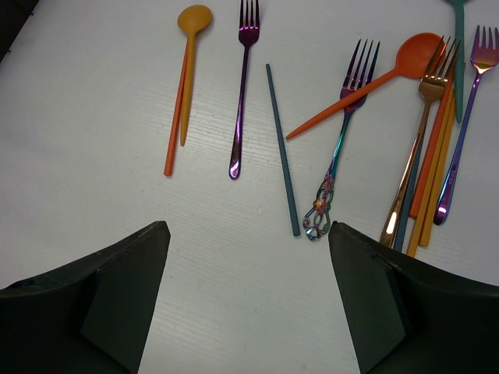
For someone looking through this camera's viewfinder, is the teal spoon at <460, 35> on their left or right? right
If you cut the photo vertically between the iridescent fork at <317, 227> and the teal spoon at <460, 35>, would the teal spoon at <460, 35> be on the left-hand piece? no
